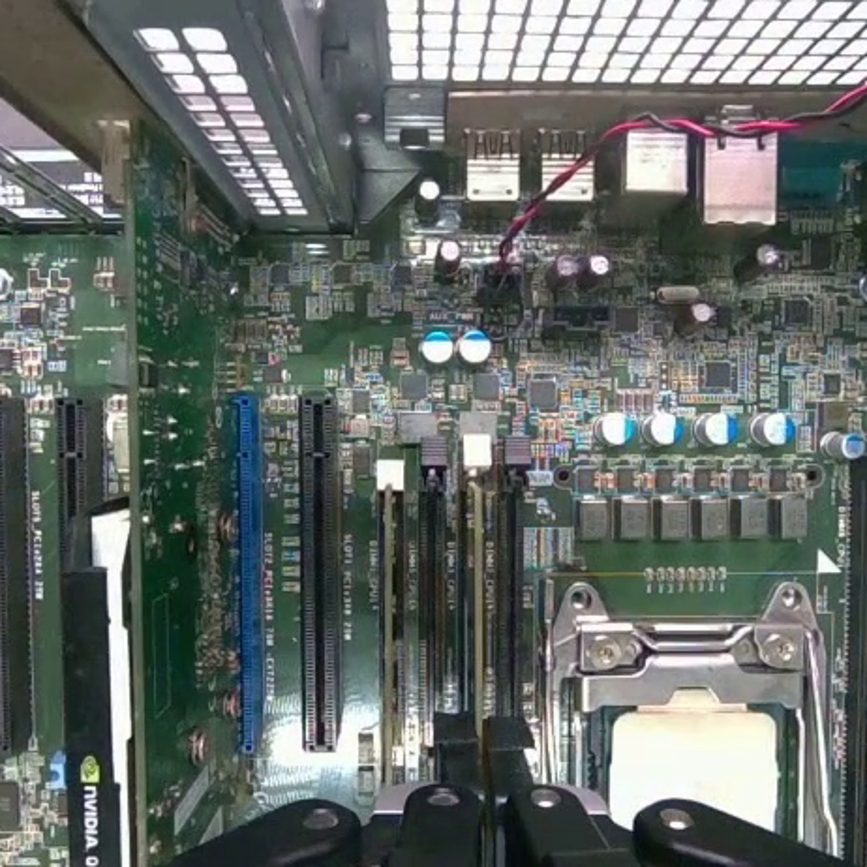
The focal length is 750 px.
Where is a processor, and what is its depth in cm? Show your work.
Position in the image: (685, 760)
Edges: (613, 756), (778, 761)
Span in pixels = √((778 − 613)² + (761 − 756)²) = 165 px
Actual span ≈ 4.3 cm
Depth = focal length × actual span ÷ span in pixels = 750 × 4.3 ÷ 165 = 19.5 cm
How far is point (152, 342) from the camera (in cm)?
12.8
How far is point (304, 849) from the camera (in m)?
0.097
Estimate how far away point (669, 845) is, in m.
0.101
